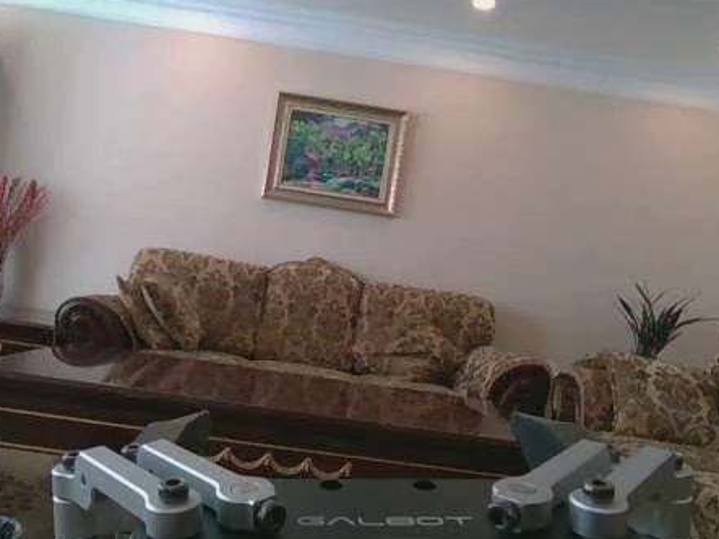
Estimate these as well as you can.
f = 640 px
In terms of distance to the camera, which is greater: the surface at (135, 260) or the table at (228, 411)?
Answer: The surface at (135, 260).
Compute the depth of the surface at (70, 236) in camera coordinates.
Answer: Approximately 368 centimeters.
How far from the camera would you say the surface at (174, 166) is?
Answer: Approximately 375 centimeters.
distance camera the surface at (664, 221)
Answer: Approximately 396 centimeters.
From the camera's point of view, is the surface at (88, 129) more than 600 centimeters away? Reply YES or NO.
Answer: NO.
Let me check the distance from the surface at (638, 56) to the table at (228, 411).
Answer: Approximately 341 centimeters.
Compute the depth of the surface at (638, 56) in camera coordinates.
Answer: Approximately 386 centimeters.
